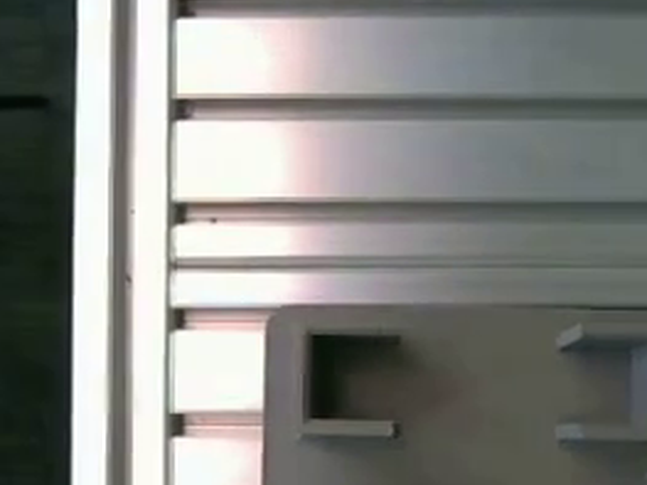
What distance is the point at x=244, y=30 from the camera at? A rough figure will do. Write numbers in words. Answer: Thirty-nine centimetres
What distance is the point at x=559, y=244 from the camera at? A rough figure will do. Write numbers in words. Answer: Thirty-seven centimetres
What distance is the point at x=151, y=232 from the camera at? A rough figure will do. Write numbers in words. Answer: Thirty-eight centimetres
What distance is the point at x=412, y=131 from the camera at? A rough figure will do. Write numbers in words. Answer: Thirty-eight centimetres
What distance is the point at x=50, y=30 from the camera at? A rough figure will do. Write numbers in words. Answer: One hundred thirty centimetres
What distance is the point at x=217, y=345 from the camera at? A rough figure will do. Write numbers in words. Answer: Thirty-seven centimetres
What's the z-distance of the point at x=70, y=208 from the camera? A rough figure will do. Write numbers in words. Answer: One hundred twenty-five centimetres
